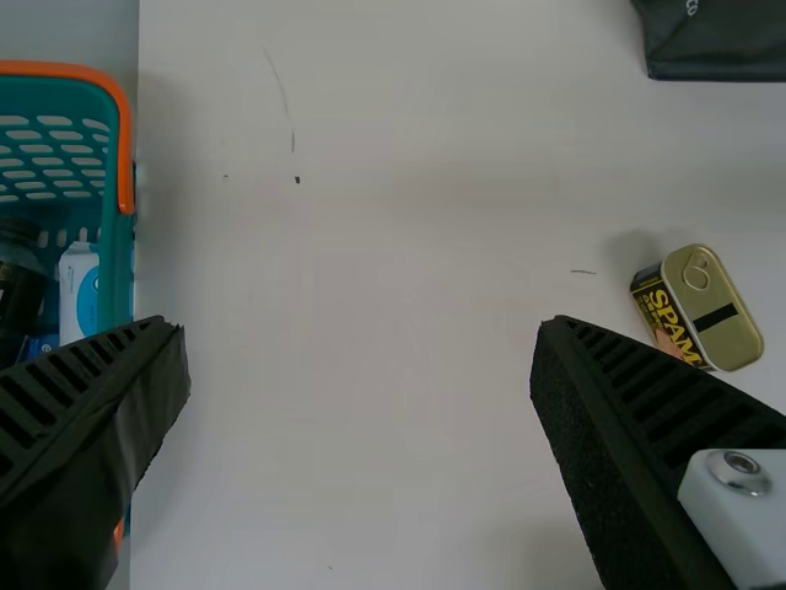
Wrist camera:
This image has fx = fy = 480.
**The tin — real length? Roughly is fine.**
Around 10 cm long.

**Range to the dark bottle? Roughly is fine.**
It's about 43 cm away.

**Quick check: how far is the dark bottle seen at (x=17, y=289) from the white package seen at (x=79, y=293)? Roughly is fine.**
About 5 cm.

